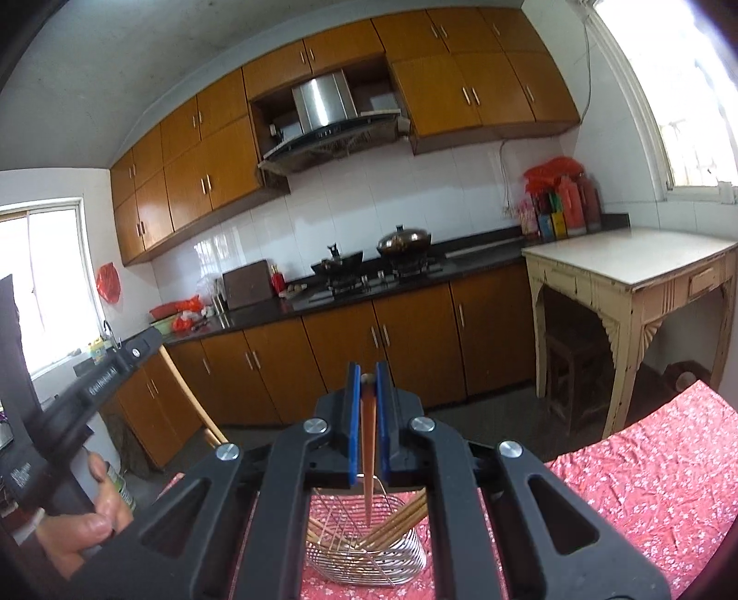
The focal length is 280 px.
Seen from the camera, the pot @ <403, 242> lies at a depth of 144.6 centimeters.
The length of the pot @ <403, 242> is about 25.8 centimeters.
